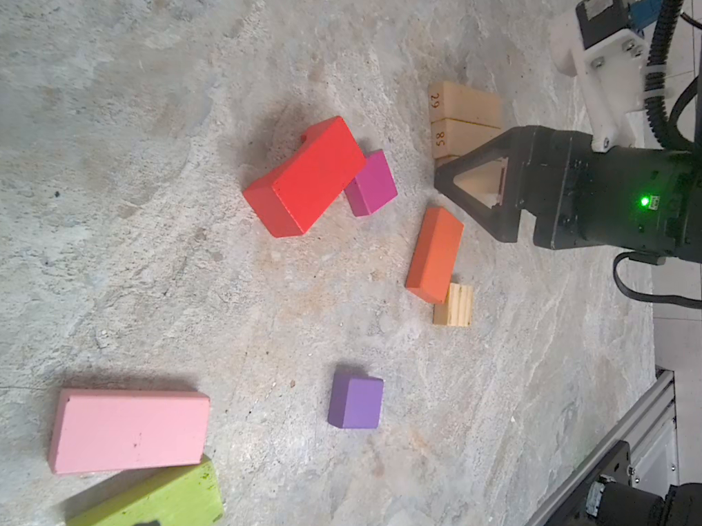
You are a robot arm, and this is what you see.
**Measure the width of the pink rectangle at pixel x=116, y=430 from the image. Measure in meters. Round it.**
0.03

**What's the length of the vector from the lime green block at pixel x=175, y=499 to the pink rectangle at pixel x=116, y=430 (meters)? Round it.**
0.04

